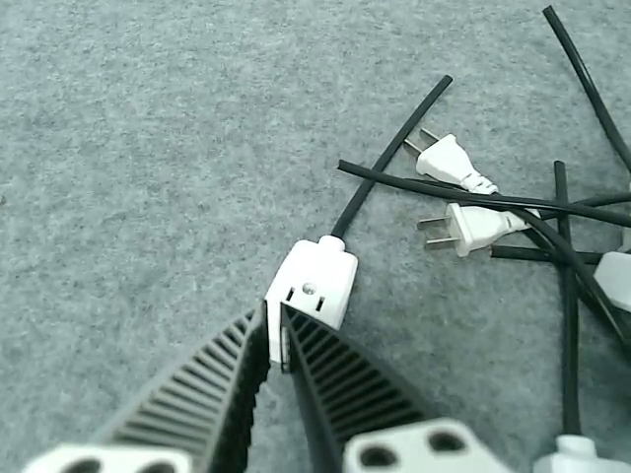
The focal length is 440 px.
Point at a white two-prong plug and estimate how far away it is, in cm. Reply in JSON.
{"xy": [474, 227], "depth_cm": 19.7}
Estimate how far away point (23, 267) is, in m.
0.199
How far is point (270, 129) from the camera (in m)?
0.245
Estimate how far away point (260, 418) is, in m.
0.166
